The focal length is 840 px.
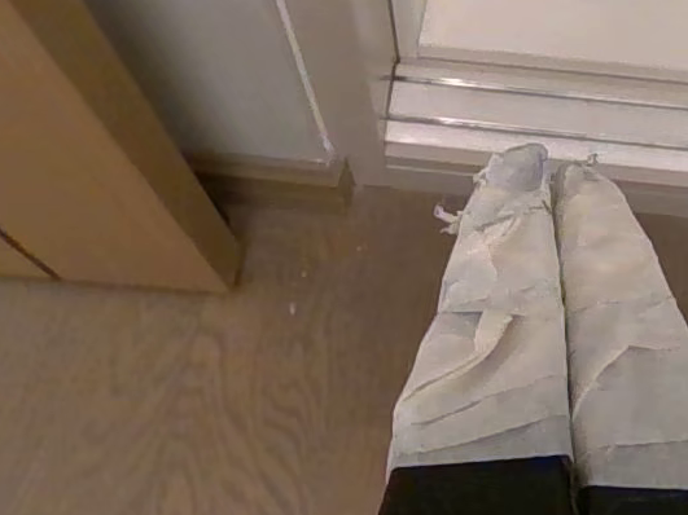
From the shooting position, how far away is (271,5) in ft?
1.884

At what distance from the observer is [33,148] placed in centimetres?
55.7

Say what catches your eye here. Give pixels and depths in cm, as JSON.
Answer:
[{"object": "wooden floor", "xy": [23, 463], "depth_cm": 76.7}]

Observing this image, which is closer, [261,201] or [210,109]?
[210,109]

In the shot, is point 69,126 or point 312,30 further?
point 312,30

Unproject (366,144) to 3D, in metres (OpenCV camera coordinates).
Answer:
(0.022, -0.102, 0.758)

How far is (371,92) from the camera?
2.207 feet

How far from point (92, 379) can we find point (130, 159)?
301 mm

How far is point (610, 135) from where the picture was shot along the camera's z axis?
0.733 meters

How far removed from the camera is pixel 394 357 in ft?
2.470

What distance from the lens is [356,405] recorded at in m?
0.743

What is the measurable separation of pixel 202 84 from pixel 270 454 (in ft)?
1.031

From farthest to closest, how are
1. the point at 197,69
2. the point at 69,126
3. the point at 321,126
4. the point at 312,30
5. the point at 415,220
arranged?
the point at 415,220, the point at 321,126, the point at 197,69, the point at 312,30, the point at 69,126

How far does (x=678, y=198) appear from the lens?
74.5 centimetres

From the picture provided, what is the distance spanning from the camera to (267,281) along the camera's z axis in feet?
2.625

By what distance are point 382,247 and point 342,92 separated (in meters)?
0.179

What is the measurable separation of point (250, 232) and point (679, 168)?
40.4 centimetres

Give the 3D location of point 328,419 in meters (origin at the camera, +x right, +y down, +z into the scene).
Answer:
(-0.010, 0.140, 0.743)
